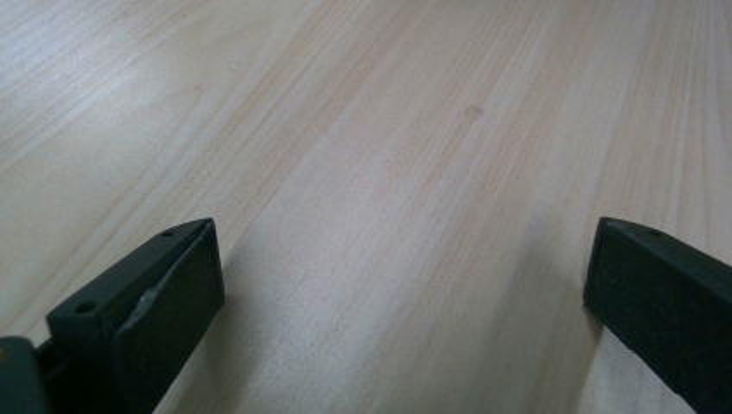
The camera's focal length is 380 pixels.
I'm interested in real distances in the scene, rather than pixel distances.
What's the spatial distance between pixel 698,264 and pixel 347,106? ~10.1 centimeters.
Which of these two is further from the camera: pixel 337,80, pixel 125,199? Pixel 337,80.
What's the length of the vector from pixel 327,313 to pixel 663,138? ~12.0 centimeters.
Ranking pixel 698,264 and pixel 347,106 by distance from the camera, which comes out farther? Pixel 347,106.
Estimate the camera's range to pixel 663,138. ~12.1 centimeters.
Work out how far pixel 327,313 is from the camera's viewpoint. ~9.8 centimeters.
